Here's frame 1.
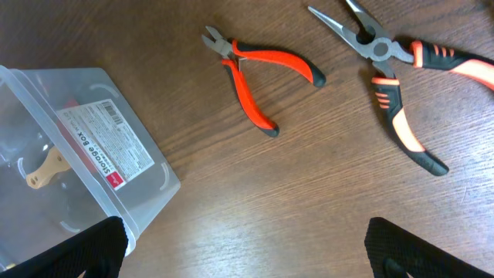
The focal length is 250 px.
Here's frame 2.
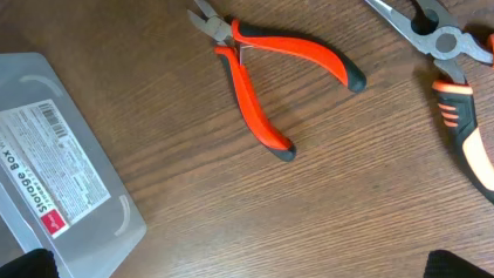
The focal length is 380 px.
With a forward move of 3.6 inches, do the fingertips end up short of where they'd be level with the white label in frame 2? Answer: Yes.
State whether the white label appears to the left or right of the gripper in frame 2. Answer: Left.
